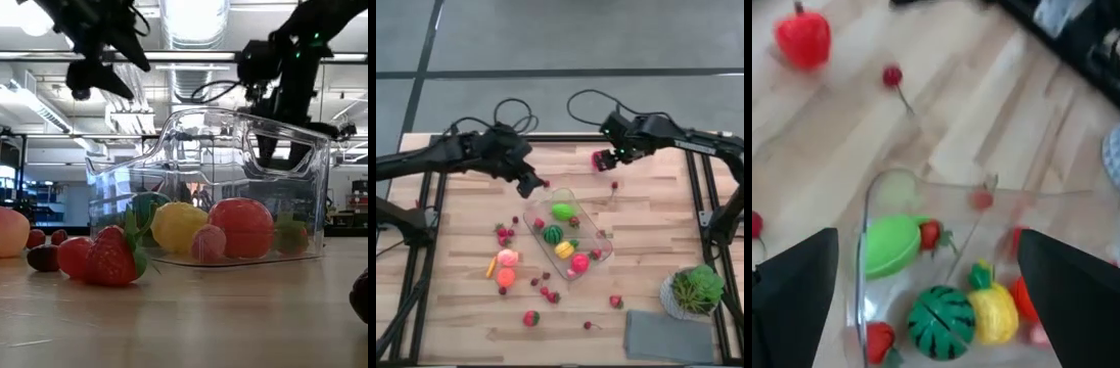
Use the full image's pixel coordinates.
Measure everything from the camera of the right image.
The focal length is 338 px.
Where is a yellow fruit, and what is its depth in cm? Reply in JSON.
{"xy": [992, 312], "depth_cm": 31.4}
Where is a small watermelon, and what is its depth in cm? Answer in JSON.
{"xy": [943, 321], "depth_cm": 27.6}
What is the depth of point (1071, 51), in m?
0.53
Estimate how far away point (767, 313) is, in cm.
6.1
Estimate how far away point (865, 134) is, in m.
0.38
